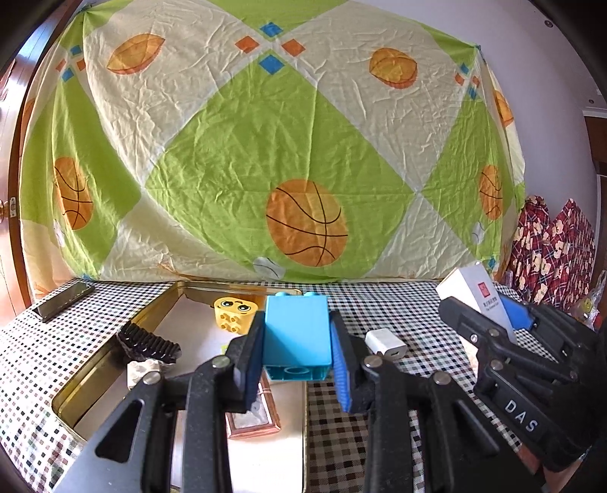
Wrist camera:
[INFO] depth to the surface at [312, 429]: 6 inches.
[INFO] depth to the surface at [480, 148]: 17 inches.
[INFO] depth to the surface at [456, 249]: 19 inches.
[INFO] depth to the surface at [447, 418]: 2 inches.
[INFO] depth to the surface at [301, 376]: 4 inches.
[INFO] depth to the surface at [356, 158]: 15 inches.
